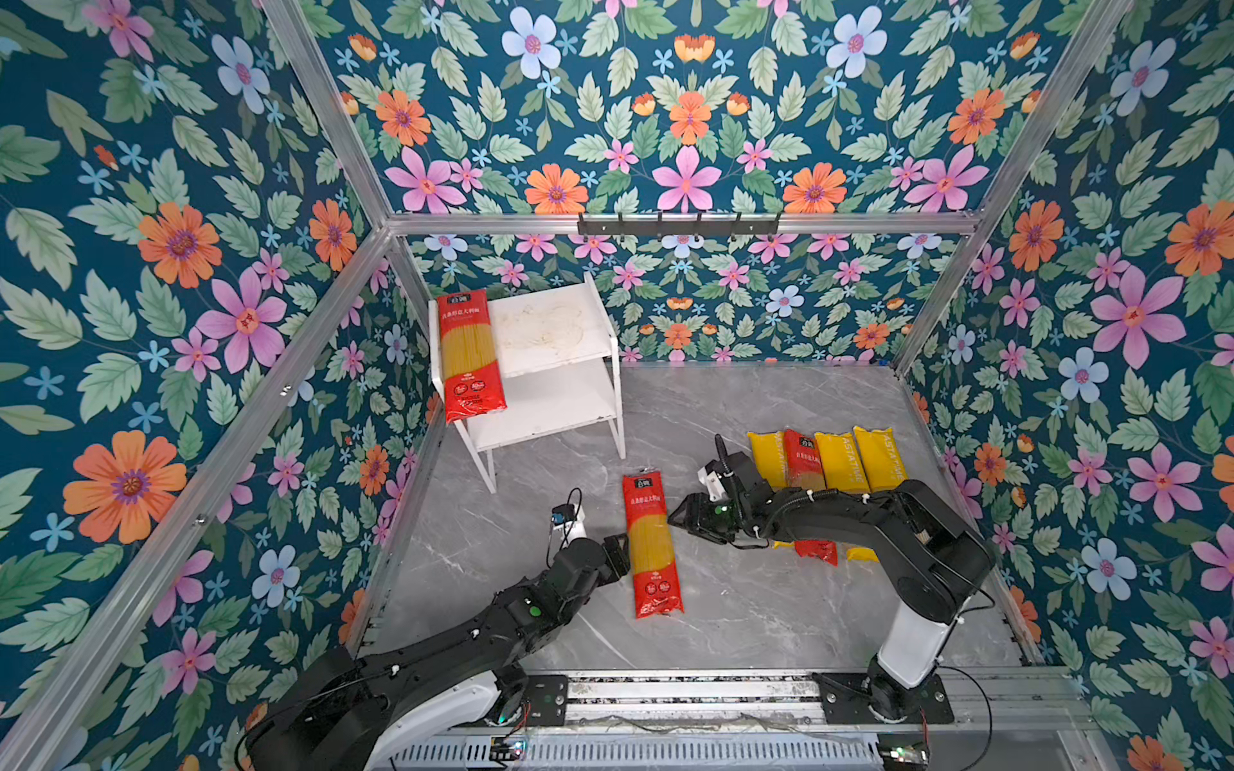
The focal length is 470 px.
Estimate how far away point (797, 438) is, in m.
1.036
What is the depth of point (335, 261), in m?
0.837
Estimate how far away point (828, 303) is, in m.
1.130
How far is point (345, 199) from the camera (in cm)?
85.8
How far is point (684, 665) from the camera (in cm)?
79.8
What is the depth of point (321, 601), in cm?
80.8
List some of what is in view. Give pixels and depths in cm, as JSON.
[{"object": "red spaghetti bag right of pair", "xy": [472, 377], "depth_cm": 72.1}, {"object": "aluminium front rail", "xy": [793, 700], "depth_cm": 76.4}]
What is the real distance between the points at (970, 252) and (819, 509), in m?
0.723
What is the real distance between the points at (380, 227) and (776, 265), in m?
0.824
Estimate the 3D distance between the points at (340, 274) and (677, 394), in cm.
73.1
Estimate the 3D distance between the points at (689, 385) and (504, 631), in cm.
76.4
